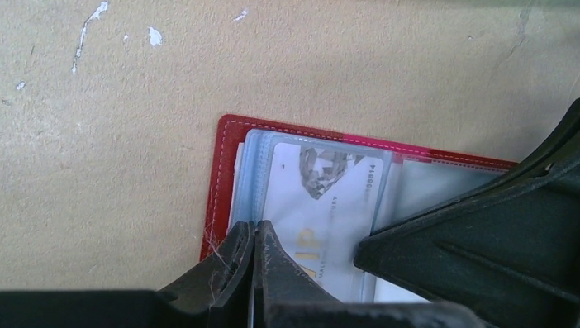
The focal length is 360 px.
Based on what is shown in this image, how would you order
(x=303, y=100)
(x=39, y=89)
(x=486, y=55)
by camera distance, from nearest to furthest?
(x=39, y=89)
(x=303, y=100)
(x=486, y=55)

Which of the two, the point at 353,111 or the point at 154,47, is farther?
the point at 353,111

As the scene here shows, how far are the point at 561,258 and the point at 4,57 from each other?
0.714 feet

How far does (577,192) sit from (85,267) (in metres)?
0.190

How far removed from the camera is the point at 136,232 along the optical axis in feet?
0.485

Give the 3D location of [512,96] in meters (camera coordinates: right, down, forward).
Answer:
(0.121, -0.037, 0.198)

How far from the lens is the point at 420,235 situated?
0.500 feet

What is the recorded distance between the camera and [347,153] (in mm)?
167

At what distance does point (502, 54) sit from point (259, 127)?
0.138 m

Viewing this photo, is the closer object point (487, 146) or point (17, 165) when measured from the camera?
point (17, 165)

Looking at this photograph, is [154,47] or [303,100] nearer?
[154,47]

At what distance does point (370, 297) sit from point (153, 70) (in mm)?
144

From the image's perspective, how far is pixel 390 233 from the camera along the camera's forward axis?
158 millimetres

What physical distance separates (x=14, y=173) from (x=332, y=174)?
13.0 cm

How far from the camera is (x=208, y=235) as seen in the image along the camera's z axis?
0.515 feet

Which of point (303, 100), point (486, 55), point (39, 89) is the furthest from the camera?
point (486, 55)

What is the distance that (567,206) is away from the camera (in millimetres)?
132

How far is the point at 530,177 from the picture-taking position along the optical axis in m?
0.135

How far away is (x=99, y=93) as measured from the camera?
0.137 m

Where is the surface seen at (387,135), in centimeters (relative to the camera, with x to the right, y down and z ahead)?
(4.8, -1.4, 17.8)

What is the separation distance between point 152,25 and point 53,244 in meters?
0.097

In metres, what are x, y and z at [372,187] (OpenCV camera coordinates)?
(0.039, 0.011, 0.170)

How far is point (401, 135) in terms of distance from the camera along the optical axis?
0.591 ft
